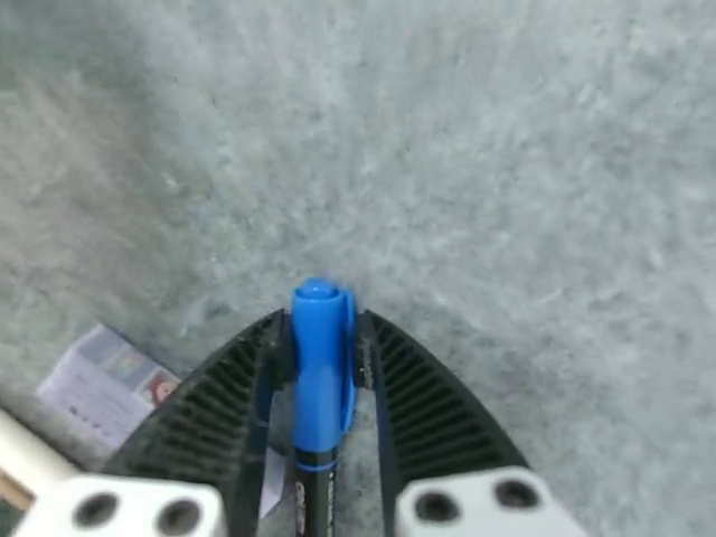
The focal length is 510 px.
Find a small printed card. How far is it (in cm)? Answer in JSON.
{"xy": [106, 382], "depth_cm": 11.5}
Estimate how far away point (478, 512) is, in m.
0.072
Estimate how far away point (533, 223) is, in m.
0.114
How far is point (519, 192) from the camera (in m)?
0.112
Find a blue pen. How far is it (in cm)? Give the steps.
Pixel: (322, 363)
Edge pixels: (293, 408), (354, 407)
Size in pixels = sqrt((354 - 293)^2 + (408 - 407)^2) = 61 px
Physical size: about 1.5 cm
Distance from the camera = focal length * physical size / size in pixels = 510 * 1.5 / 61 = 12.5 cm
